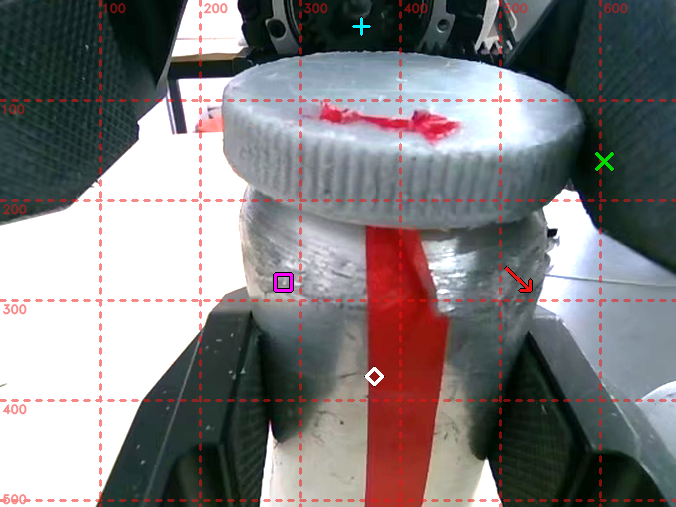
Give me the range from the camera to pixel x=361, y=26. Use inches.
Close to 4 inches.

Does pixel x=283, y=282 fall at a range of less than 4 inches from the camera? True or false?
true

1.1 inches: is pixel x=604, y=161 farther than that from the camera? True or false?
true

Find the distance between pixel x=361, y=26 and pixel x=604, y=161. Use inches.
Somewhere around 3 inches.

